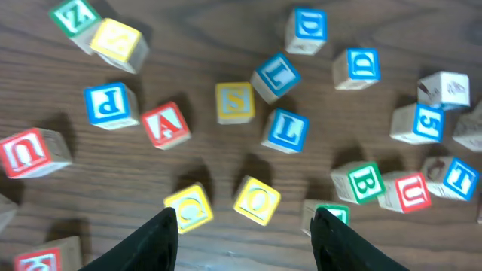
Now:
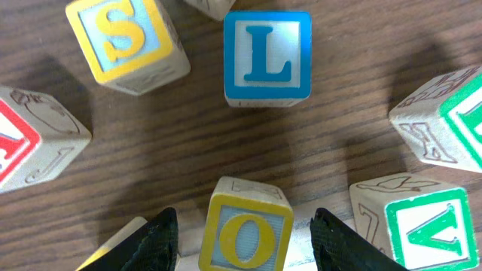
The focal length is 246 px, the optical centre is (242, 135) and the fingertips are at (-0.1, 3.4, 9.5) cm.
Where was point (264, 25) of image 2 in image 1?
[291, 118]
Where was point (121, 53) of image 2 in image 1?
[232, 109]
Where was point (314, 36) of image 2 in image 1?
[308, 125]
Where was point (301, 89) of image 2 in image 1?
[298, 147]
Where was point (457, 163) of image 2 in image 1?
[350, 199]
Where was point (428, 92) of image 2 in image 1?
[347, 165]
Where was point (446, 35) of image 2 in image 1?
[363, 145]
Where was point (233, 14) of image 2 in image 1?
[280, 109]
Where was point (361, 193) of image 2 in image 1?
[309, 201]
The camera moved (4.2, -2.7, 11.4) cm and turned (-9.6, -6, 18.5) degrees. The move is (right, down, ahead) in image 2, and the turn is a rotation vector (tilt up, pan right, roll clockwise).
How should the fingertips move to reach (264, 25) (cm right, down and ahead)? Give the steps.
In image 1: (291, 118)
Lens distortion: small
With the camera's turn undone = (291, 118) rotated by (9.6, 6, -18.5) degrees = (305, 55)
Shift in x = 305 − 264 = 41 px
Pixels from centre = 305 − 242 = 63 px
Depth = (focal length × move right − pixels from centre × move ahead) / shift = (246 × 4.2 − 63 × 11.4) / 41 = (1033.2 − 718.2) / 41 = 315 / 41 = 7.7 cm
Right of the camera = (x − centre x) × depth / focal length = (264 − 242) × 7.7 / 246 = 0.7 cm
Down from the camera = (y − centre y) × depth / focal length = (25 − 135) × 7.7 / 246 = -3.4 cm
Offset = (right, down, depth) − fingertips = (0.7, -3.4, 7.7) − (-0.1, 3.4, 9.5) = (0.8, -6.8, -1.8) cm
Would closing now pinch that exact spot? no
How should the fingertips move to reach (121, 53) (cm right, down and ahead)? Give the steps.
In image 1: (232, 109)
Lens distortion: small
With the camera's turn undone = (232, 109) rotated by (9.6, 6, -18.5) degrees = (243, 67)
Shift in x = 243 − 121 = 122 px
Pixels from centre = 243 − 242 = 1 px
Depth = (focal length × move right − pixels from centre × move ahead) / shift = (246 × 4.2 − 1 × 11.4) / 122 = (1033.2 − 11.4) / 122 = 1021.8 / 122 = 8.4 cm
Right of the camera = (x − centre x) × depth / focal length = (121 − 242) × 8.4 / 246 = -4.1 cm
Down from the camera = (y − centre y) × depth / focal length = (53 − 135) × 8.4 / 246 = -2.8 cm
Offset = (right, down, depth) − fingertips = (-4.1, -2.8, 8.4) − (-0.1, 3.4, 9.5) = (-4.0, -6.2, -1.1) cm
Would closing now pinch that exact spot? no
